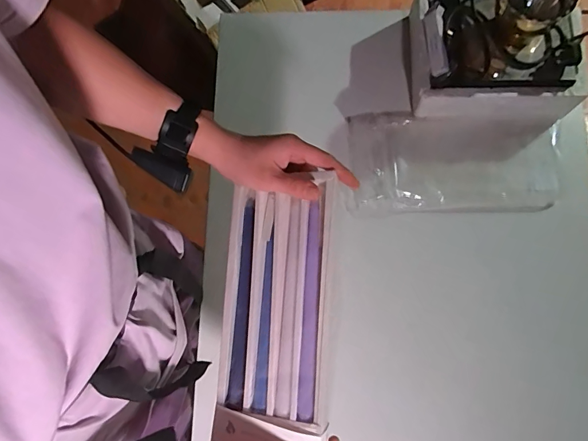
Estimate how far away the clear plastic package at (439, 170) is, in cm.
72.0
